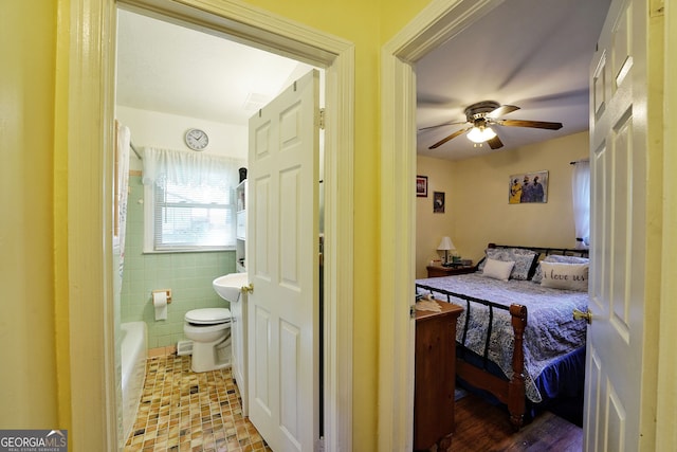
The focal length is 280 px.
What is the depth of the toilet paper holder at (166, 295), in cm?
286.1
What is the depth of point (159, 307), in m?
2.785
